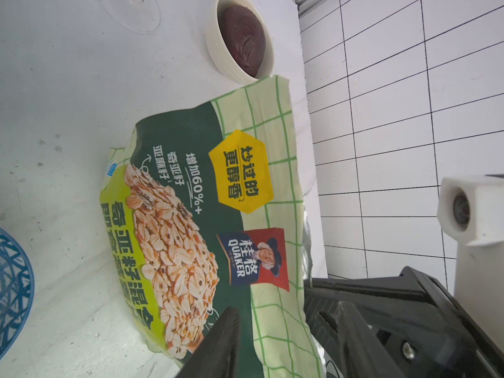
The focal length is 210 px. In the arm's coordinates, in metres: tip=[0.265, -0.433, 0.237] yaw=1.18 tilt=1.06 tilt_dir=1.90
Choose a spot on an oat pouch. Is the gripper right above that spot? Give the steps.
Oat pouch: at (203, 207)
Where the gripper would land: (158, 275)
Error right in the image ≈ 0.006 m
Error up in the image ≈ 0.047 m
Image right, in the arm's axes = (cos(yaw), sin(yaw)) = (cos(1.18), sin(1.18)) = (0.381, 0.925)
Image up, in the arm's axes = (-sin(yaw), cos(yaw)) = (-0.925, 0.381)
Move = error right · image right + error up · image up = 0.006 · (0.381, 0.925) + 0.047 · (-0.925, 0.381) = (-0.041, 0.023) m
New position = tip + move = (0.265, -0.433) + (-0.041, 0.023) = (0.224, -0.410) m
Distance to move = √((-0.041)² + 0.023²) = 0.047 m
Lined up (within 0.02 m)? 0.047 ≥ 0.02, so no
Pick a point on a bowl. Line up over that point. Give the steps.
Bowl: at (229, 68)
Where the gripper would land: (158, 275)
Error right in the image ≈ 0.093 m
Error up in the image ≈ 0.233 m
Image right, in the arm's axes = (cos(yaw), sin(yaw)) = (cos(1.18), sin(1.18)) = (0.381, 0.925)
Image up, in the arm's axes = (-sin(yaw), cos(yaw)) = (-0.925, 0.381)
Move = error right · image right + error up · image up = 0.093 · (0.381, 0.925) + 0.233 · (-0.925, 0.381) = (-0.180, 0.175) m
New position = tip + move = (0.265, -0.433) + (-0.180, 0.175) = (0.085, -0.258) m
Distance to move = √((-0.180)² + 0.175²) = 0.251 m
Lined up already (within 0.02 m)? 0.251 ≥ 0.02, so no
